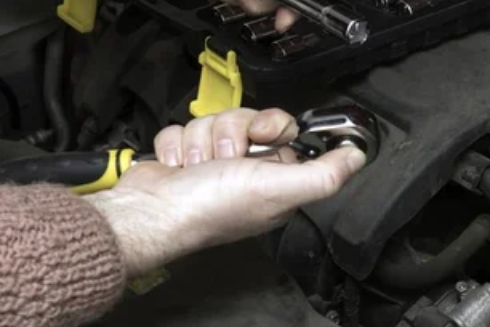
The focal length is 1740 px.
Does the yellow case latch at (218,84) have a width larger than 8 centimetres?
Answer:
Nope
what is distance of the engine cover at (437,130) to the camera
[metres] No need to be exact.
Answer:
Approx. 1.33 metres
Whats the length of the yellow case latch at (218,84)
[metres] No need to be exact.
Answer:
Approx. 0.05 metres
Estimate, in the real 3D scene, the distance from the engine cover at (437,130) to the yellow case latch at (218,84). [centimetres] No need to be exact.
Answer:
Approx. 19 centimetres
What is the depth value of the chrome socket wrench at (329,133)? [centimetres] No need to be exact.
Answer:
Approx. 122 centimetres
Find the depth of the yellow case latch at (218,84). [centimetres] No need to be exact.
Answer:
Approx. 138 centimetres
